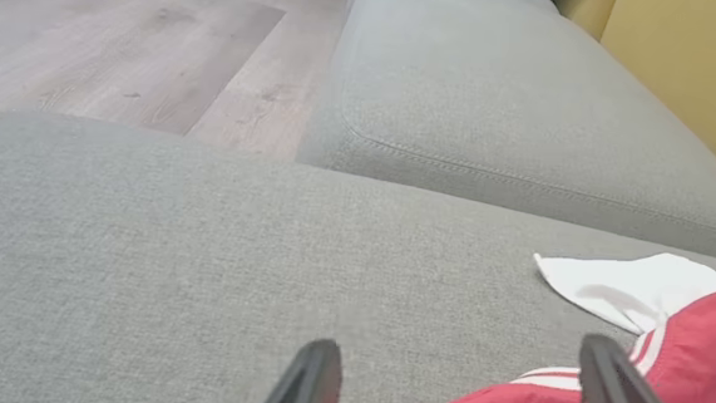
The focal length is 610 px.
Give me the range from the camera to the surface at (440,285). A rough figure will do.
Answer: 33 centimeters.
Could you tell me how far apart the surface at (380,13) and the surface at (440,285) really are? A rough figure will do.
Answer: 80 centimeters.
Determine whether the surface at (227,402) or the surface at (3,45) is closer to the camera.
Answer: The surface at (227,402).
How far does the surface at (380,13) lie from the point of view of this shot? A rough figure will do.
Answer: 105 centimeters.
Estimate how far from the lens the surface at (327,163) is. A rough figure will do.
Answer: 66 centimeters.
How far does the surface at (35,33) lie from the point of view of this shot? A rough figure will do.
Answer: 164 centimeters.
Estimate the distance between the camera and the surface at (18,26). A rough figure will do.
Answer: 164 centimeters.
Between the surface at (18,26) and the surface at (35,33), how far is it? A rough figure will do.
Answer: 4 centimeters.
